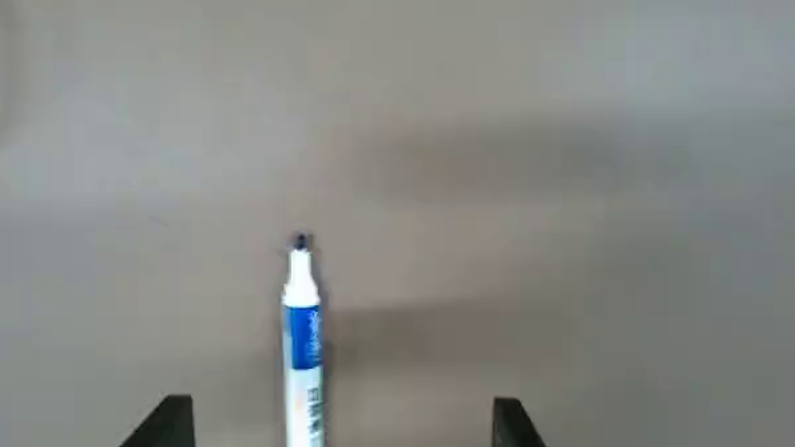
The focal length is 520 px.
**how far in front of the tool tip is the marker, along the approach**
75 millimetres

**How far must I translate sideways so my jaws align with the marker?**
25 millimetres left

